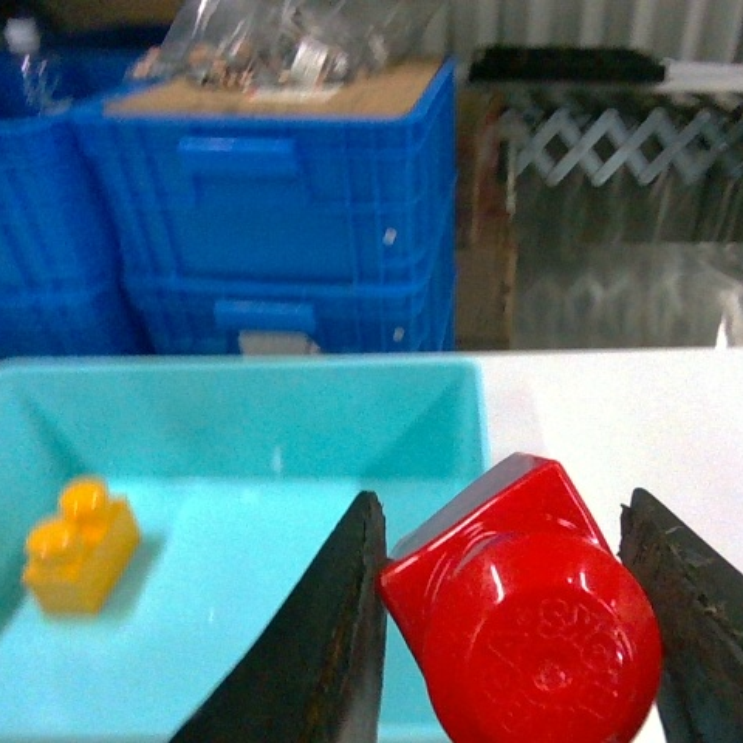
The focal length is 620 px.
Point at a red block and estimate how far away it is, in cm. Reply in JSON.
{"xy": [520, 596], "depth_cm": 6.9}
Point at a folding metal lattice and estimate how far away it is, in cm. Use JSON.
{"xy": [623, 149], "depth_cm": 141.9}
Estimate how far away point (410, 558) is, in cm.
8.5
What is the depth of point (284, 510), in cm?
43.4
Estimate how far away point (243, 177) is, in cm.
56.4
